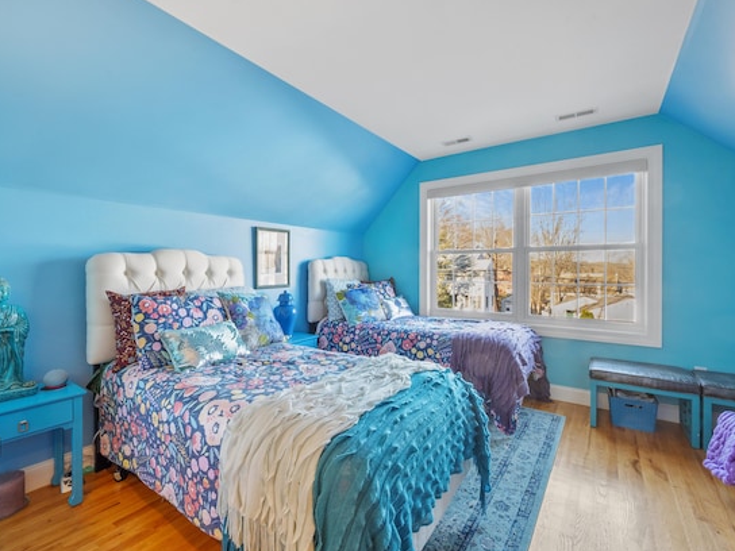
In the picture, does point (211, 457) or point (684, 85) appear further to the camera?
point (684, 85)

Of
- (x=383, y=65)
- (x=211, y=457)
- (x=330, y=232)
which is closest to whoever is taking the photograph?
(x=211, y=457)

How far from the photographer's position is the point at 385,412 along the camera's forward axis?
1.38m

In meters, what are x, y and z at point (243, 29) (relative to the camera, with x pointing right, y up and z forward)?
(-0.63, 1.26, 1.80)

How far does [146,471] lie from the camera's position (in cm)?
179

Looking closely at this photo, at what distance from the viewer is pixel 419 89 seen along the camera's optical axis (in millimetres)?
2501

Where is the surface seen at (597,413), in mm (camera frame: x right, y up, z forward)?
(1956, -1176, 3132)

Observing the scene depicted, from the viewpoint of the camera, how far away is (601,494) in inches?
81.1

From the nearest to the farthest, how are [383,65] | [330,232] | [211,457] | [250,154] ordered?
[211,457]
[383,65]
[250,154]
[330,232]

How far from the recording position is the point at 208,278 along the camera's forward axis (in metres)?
2.79

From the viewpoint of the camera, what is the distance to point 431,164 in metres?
4.16

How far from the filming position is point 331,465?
1.11 metres

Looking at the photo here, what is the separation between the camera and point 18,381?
1801 millimetres

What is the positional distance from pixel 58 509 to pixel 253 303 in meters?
1.49

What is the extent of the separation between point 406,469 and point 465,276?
3076 millimetres

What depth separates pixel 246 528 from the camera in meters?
1.24

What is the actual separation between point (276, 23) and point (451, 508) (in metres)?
2.65

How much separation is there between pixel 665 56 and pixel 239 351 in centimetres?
313

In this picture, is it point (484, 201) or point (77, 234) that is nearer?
point (77, 234)

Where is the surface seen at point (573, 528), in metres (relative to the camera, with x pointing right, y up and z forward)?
(1.00, -1.23, 1.79)

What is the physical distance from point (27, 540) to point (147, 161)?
81.7 inches

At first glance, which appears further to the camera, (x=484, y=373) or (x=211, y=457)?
(x=484, y=373)

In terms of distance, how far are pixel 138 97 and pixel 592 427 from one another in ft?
12.7
